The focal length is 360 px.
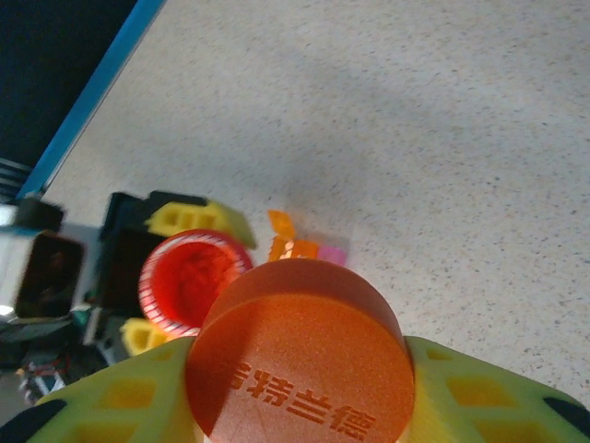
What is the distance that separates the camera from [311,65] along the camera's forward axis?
1.565ft

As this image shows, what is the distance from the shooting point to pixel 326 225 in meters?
0.424

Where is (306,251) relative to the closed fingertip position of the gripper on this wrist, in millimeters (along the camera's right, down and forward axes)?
(10, -5, 309)

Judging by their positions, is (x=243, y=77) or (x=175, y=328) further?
(x=243, y=77)

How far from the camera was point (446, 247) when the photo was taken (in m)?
0.369

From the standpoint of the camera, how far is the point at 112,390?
0.224 ft

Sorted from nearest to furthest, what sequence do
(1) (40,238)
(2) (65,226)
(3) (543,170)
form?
1. (1) (40,238)
2. (2) (65,226)
3. (3) (543,170)

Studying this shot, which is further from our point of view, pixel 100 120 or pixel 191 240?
pixel 100 120

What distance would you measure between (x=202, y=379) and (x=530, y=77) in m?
0.436

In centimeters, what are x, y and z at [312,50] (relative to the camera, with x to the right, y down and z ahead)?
(2.1, -23.4, 48.1)

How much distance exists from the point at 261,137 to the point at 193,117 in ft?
0.418

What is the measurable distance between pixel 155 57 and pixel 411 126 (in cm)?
44.5

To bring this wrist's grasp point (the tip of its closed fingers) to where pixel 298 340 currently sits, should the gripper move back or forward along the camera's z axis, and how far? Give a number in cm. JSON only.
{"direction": "back", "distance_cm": 1.9}

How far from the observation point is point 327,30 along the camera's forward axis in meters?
0.477

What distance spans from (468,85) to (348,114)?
0.444 ft

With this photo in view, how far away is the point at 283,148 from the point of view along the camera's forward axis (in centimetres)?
46.8

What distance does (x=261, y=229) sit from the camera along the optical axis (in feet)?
1.496

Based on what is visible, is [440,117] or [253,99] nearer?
[440,117]

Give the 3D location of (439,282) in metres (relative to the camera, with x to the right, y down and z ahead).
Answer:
(0.145, 0.058, 0.365)

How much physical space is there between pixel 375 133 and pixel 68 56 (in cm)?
56.5

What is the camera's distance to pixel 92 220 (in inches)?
22.72

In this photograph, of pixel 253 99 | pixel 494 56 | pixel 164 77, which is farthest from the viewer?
pixel 164 77

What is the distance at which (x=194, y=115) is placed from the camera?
53.8 cm

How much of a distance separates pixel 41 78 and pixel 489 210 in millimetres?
721

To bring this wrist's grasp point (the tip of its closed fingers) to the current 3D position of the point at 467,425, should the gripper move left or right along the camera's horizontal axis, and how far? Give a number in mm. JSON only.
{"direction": "right", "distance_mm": 25}

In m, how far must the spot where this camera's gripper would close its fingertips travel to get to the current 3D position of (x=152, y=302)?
0.081

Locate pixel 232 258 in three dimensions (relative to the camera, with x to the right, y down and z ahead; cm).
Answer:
(-2.7, 1.5, 15.6)
